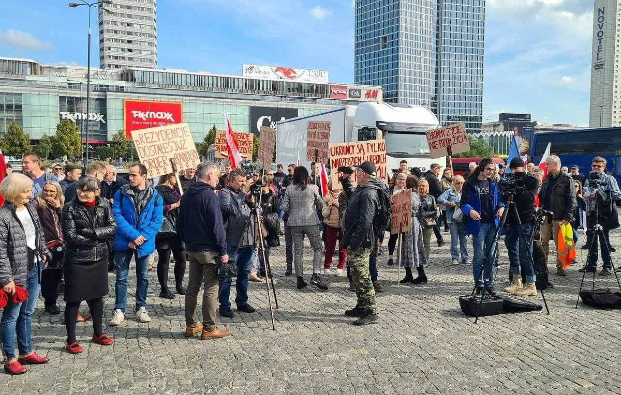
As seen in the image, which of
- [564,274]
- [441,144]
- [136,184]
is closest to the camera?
[136,184]

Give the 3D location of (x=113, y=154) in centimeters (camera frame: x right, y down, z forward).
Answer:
(-2849, -616, 7394)

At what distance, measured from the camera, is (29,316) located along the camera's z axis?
4965 mm

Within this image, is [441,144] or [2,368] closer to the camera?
[2,368]

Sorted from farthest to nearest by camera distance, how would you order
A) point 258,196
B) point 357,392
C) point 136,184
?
1. point 258,196
2. point 136,184
3. point 357,392

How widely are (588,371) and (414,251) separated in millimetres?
3974

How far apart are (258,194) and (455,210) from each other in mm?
5122

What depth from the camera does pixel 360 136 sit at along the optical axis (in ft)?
61.9

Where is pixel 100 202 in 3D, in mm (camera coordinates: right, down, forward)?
(-2291, 54, 5582)

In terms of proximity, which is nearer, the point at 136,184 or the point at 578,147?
the point at 136,184

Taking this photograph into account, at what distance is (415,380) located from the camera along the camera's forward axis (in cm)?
458

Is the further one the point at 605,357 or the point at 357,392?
the point at 605,357

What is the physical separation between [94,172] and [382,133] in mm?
12560

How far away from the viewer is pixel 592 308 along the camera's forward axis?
693 centimetres

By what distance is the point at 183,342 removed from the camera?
18.5 ft

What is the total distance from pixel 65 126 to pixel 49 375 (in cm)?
6383

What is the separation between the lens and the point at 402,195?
8.48m

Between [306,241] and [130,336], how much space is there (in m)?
7.80

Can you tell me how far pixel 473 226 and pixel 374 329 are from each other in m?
2.51

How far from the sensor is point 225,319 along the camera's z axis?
6.53 meters

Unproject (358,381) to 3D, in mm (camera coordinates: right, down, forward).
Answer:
(432, 1641, 4570)

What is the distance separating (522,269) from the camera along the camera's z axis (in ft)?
26.1

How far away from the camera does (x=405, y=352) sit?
5.29m
